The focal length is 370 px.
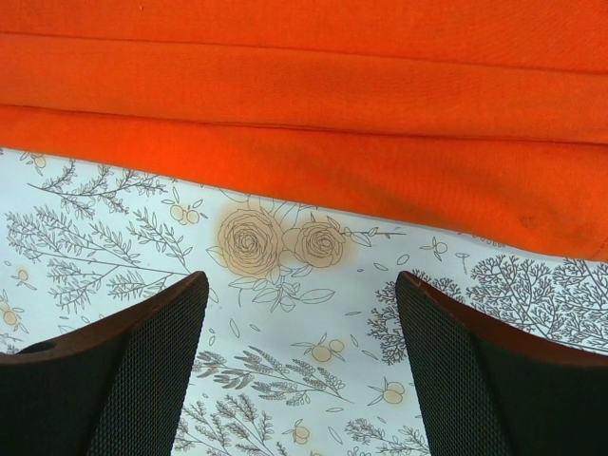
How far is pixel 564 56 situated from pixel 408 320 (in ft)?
0.427

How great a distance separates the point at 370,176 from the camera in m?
0.183

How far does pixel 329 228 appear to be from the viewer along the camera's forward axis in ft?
0.659

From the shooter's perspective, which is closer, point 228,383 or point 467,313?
point 467,313

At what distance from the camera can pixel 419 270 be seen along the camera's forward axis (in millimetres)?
194

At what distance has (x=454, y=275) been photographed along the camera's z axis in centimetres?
19.0

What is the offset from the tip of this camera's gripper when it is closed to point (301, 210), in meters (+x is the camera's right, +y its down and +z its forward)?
(0.000, -0.031, 0.053)

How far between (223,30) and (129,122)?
2.93 inches

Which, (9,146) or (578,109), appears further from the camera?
(9,146)

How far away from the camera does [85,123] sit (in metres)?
0.218

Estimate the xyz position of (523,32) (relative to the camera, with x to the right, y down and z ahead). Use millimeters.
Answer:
(94, -85, 157)

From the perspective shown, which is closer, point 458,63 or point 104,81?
point 458,63

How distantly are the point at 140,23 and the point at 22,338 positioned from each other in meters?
0.246

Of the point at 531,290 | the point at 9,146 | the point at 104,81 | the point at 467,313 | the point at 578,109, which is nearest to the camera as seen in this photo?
the point at 467,313

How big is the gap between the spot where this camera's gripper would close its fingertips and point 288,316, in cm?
7.7

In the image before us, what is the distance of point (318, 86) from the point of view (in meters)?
0.178

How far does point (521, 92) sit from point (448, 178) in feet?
0.152

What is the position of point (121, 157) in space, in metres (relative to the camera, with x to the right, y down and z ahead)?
(-0.107, -0.044, 0.217)

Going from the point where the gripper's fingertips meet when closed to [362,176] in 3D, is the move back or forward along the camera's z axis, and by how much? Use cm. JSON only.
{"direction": "forward", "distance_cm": 3.5}

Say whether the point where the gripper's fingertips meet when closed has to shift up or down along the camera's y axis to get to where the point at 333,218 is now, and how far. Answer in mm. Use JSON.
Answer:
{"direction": "up", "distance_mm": 27}

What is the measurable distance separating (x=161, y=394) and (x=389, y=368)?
14.3 centimetres

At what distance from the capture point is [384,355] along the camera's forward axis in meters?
0.210

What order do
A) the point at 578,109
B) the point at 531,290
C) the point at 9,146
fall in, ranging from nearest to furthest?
the point at 578,109 < the point at 531,290 < the point at 9,146

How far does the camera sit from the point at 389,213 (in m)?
0.186

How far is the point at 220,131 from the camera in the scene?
0.199 metres

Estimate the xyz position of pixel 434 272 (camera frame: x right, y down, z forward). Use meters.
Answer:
(0.067, 0.021, 0.192)

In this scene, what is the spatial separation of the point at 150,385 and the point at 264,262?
12.3 cm
